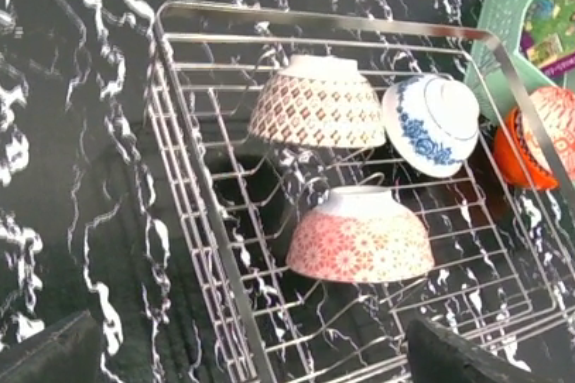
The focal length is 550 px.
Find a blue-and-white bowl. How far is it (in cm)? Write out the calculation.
Location: (431, 112)
Opposite edges: (430, 74), (430, 175)
Size in pixels = 175 - 74 = 101 px
True size ≈ 10.6 cm
Distance from the camera = focal length * true size / size in pixels = 550 * 10.6 / 101 = 57.7 cm
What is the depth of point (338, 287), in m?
0.51
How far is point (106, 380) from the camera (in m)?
0.39
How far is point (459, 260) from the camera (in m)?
0.60
